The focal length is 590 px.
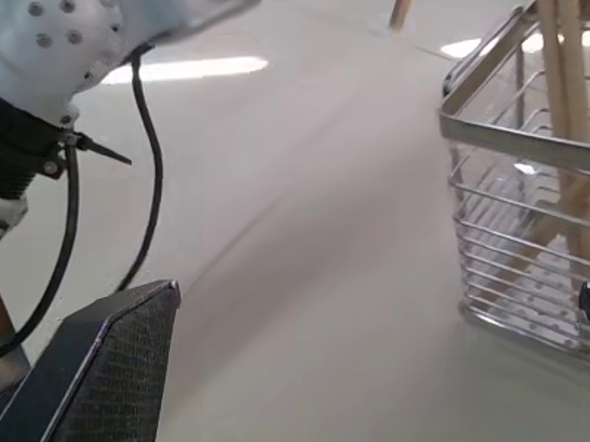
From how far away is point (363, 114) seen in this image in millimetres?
451

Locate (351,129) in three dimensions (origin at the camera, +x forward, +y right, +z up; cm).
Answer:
(44.1, 4.2, 6.8)

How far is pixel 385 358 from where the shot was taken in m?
0.294

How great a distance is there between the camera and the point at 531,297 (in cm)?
27.2

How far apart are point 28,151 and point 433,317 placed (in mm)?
208

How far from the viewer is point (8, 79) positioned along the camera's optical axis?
0.726ft

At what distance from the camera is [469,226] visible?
242 millimetres

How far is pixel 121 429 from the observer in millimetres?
74

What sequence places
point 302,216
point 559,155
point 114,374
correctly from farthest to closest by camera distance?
point 302,216 → point 559,155 → point 114,374

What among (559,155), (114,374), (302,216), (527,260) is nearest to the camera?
(114,374)

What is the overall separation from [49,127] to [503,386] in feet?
0.752

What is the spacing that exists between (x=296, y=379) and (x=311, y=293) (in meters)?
0.056

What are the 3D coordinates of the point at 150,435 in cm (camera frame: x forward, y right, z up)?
(8.5, -2.2, -3.2)

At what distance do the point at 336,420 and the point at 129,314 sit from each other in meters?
0.222

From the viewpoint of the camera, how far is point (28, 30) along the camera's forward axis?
215 millimetres

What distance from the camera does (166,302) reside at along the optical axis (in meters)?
0.094

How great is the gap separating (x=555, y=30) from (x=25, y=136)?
20.6cm

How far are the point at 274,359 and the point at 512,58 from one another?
0.613 ft

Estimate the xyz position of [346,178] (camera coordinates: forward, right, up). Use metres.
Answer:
(0.402, 0.035, 0.029)

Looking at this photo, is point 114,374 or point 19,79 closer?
point 114,374

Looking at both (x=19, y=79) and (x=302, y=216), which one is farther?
(x=302, y=216)

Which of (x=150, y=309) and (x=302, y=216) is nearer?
(x=150, y=309)

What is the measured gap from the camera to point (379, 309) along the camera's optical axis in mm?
317
